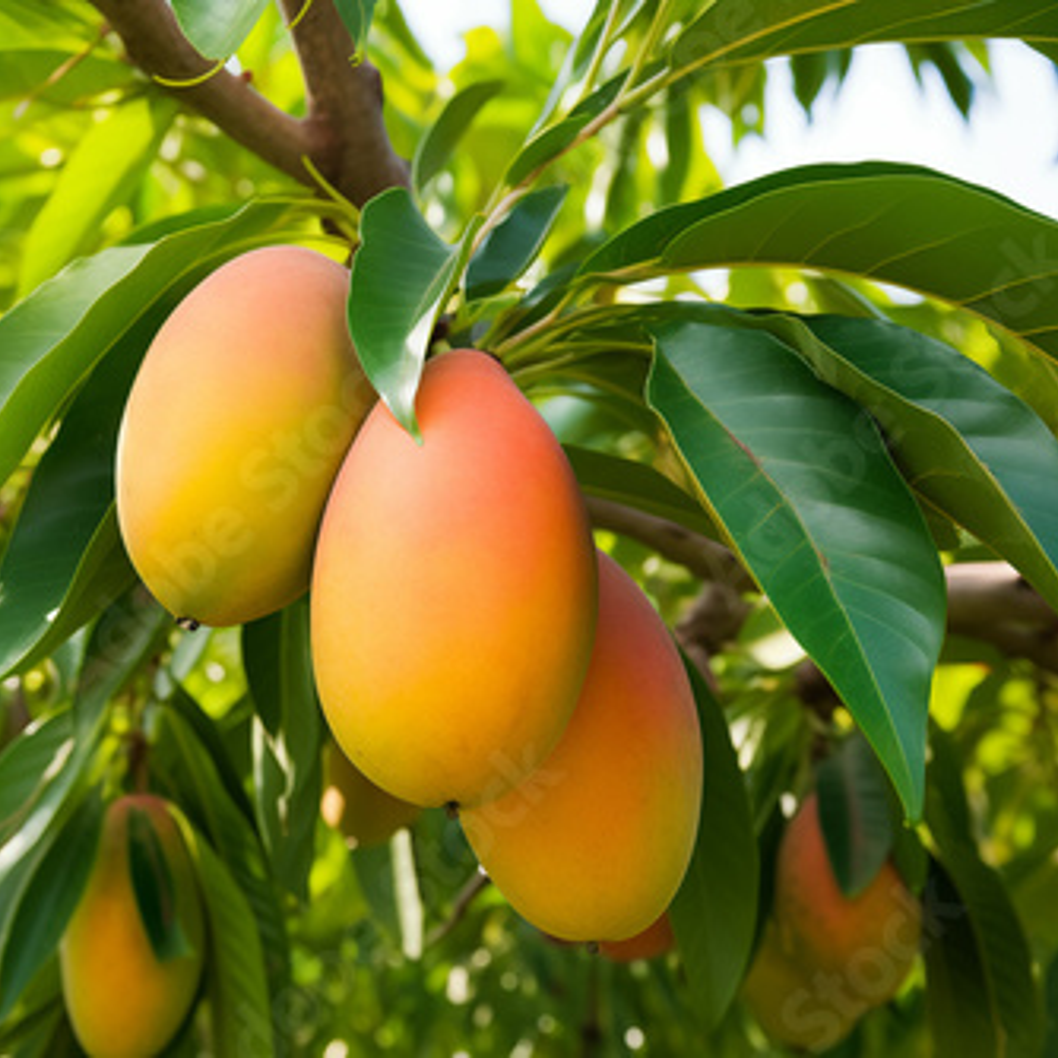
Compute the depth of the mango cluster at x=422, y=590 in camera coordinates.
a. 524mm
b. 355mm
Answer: a
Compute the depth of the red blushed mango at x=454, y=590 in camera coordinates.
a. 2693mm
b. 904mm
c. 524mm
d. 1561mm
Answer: c
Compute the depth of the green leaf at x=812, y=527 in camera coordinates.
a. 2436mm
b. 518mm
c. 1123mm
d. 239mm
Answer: b
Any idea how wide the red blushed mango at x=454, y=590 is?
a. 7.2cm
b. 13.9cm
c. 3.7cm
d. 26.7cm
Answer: a
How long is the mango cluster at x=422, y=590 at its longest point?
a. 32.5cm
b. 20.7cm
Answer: b
